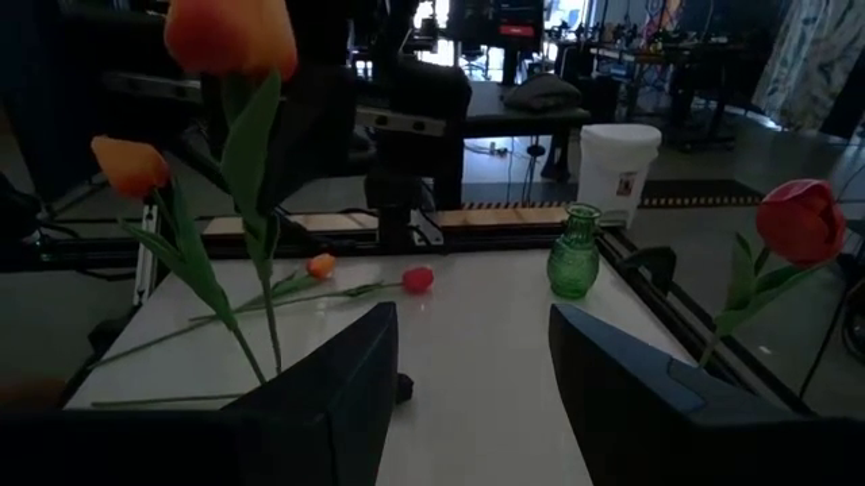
If the red flower at pixel (x=800, y=218) swapped spots with whatever lies at the centre of the frame, would the centre item head right or left? -> right
Which way should the red flower at pixel (x=800, y=218) slide to reach the farther side edge of the photo, right or left? -> left
If the leaf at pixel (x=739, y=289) were pushed directly toward the centre of the photo, which way would it move in the image, right or left? -> left
